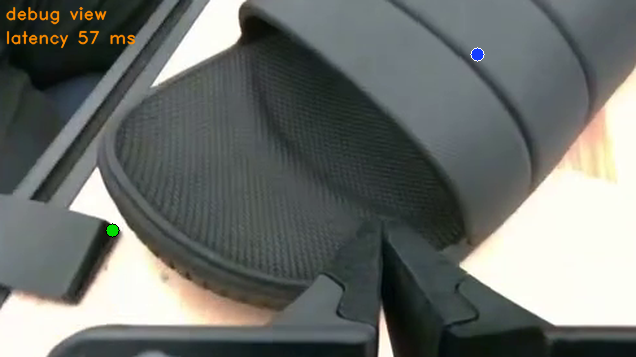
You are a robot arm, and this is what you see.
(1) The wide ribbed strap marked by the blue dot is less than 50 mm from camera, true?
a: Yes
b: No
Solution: b
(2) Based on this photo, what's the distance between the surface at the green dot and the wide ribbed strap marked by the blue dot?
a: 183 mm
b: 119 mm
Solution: b
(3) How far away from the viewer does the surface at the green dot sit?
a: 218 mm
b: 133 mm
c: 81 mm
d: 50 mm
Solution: b
